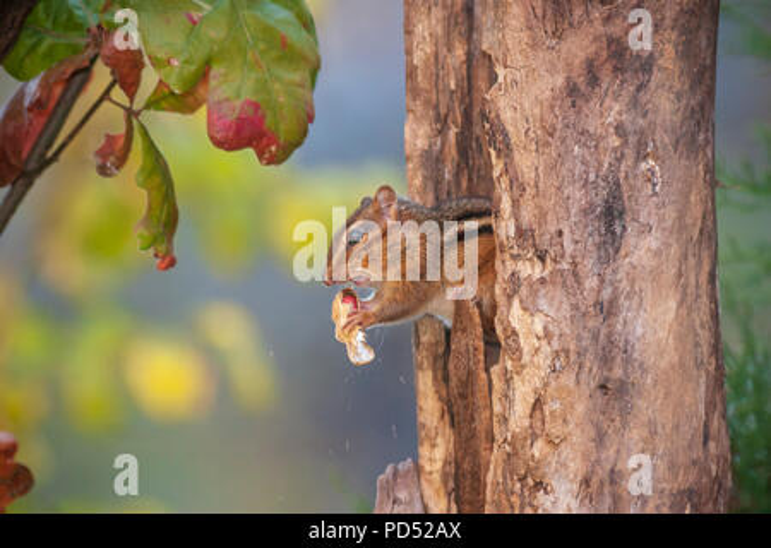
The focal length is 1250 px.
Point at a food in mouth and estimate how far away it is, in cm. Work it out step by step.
Pixel: (352, 333)
Opposite edges: (340, 291), (362, 363)
Span in pixels = sqrt((362 - 340)^2 + (363 - 291)^2) = 75 px
Physical span ≈ 3.1 cm
Distance from the camera = focal length * physical span / span in pixels = 1250 * 3.1 / 75 = 51.7 cm
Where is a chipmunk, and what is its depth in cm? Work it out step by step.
Pixel: (427, 256)
Opposite edges: (328, 261), (494, 259)
Span in pixels = sqrt((494 - 328)^2 + (261 - 259)^2) = 166 px
Physical span ≈ 6.8 cm
Distance from the camera = focal length * physical span / span in pixels = 1250 * 6.8 / 166 = 51.2 cm
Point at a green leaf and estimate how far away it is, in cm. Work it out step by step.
Pixel: (156, 202)
Opposite edges: (141, 122), (165, 269)
Span in pixels = sqrt((165 - 141)^2 + (269 - 122)^2) = 149 px
Physical span ≈ 6.0 cm
Distance from the camera = focal length * physical span / span in pixels = 1250 * 6.0 / 149 = 50.3 cm
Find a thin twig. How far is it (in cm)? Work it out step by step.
Pixel: (79, 125)
Opposite edges: (41, 170), (115, 81)
Span in pixels = sqrt((115 - 41)^2 + (170 - 81)^2) = 116 px
Physical span ≈ 4.7 cm
Distance from the camera = focal length * physical span / span in pixels = 1250 * 4.7 / 116 = 50.6 cm
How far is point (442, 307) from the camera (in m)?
0.531
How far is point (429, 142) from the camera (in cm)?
54.3
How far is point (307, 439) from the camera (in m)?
0.703
